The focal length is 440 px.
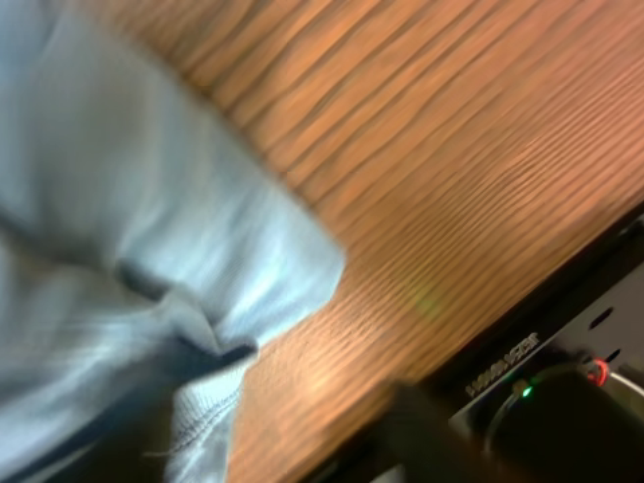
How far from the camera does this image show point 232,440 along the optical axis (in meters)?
0.200

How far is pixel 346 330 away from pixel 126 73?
138 mm

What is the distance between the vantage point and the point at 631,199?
252 mm

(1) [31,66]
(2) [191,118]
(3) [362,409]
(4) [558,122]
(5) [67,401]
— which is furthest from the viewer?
(3) [362,409]

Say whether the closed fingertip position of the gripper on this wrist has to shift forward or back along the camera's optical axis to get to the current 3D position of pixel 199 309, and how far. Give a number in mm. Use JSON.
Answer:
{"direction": "forward", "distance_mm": 65}

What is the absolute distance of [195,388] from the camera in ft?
0.575

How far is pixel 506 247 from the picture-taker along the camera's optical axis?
0.736 ft

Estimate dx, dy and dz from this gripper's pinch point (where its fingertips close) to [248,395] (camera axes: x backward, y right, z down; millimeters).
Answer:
(-98, -24, 34)

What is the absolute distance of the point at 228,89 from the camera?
0.134 m

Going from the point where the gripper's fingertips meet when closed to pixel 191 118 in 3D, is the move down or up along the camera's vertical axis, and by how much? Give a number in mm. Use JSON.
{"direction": "up", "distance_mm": 73}

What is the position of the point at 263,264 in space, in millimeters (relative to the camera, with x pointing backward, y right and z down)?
(-164, -22, 9)

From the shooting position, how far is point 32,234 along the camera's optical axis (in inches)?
4.92

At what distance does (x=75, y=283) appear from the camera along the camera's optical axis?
137 millimetres

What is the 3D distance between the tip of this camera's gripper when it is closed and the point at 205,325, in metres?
0.079

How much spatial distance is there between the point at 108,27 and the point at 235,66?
0.037 metres

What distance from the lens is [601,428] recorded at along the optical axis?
188 millimetres

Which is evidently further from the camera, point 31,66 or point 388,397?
point 388,397

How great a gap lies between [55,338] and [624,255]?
268 mm

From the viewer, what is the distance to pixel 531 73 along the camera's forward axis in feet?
0.606

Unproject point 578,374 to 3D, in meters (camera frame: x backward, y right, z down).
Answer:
(-0.224, 0.125, 0.065)

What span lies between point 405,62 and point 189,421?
0.168 m

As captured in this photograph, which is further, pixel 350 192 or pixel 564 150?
pixel 564 150

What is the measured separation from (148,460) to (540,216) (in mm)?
211

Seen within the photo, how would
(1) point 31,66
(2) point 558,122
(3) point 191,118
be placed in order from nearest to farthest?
1. (1) point 31,66
2. (3) point 191,118
3. (2) point 558,122

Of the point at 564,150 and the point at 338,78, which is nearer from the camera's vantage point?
the point at 338,78

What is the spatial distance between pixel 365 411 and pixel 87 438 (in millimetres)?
129

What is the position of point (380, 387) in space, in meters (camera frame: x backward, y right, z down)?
(-0.229, 0.030, 0.075)
